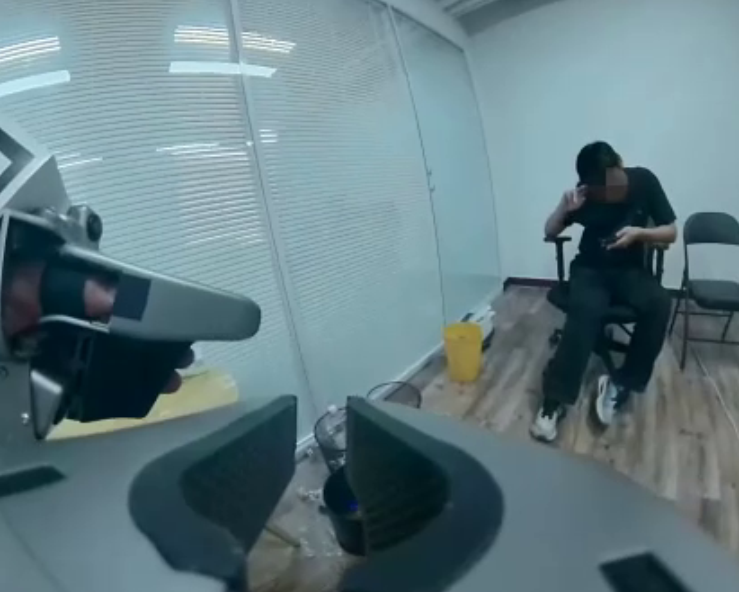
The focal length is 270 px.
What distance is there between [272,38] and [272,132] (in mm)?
461

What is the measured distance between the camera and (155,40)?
51.9 cm

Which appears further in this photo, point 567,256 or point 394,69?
point 567,256

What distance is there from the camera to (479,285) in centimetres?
223.6

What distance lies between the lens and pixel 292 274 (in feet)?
3.38

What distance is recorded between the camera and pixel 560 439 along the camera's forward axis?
1029 mm

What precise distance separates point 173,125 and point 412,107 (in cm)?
137.6

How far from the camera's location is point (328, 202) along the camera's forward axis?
1.11m

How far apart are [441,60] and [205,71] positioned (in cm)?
186.6

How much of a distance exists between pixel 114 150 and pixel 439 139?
181.7 centimetres

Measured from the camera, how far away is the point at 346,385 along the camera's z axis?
1.31m

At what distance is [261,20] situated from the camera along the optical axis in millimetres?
757

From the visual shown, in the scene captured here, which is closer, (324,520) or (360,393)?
(324,520)

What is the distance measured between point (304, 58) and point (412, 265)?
1.20 meters

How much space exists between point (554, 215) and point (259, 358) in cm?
154.5

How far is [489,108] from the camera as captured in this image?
6.967ft

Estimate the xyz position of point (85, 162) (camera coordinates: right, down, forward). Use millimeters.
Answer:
(-829, -382, 483)

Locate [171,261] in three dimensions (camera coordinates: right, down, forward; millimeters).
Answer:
(-633, -101, 730)

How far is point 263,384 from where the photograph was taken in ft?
3.35

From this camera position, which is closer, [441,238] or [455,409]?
[455,409]

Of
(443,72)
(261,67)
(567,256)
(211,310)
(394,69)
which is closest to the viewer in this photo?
(211,310)

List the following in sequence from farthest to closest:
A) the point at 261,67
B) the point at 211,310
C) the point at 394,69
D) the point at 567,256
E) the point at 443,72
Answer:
the point at 567,256 > the point at 443,72 > the point at 394,69 > the point at 261,67 > the point at 211,310

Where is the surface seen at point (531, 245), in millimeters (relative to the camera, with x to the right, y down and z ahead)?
(1502, -435, 2351)
